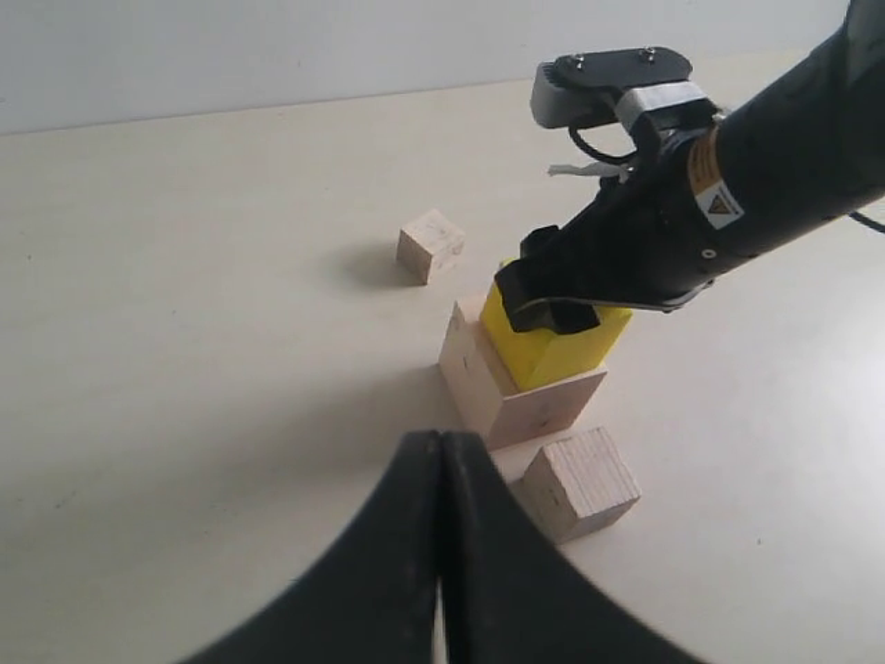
Which is nearer to the camera, would you say: the tiny pale wood cube located at <430, 246> or the smaller cube located at <581, 483>?
[a] the tiny pale wood cube [b] the smaller cube
-> [b]
Next, the distance between the smaller cube located at <581, 483> and the tiny pale wood cube located at <430, 246>.
[a] 4.2 cm [b] 7.3 cm [c] 22.3 cm [d] 12.8 cm
-> [c]
I'm curious how wide the tiny pale wood cube located at <430, 246> is.
[a] 5.3 cm [b] 2.5 cm
-> [a]
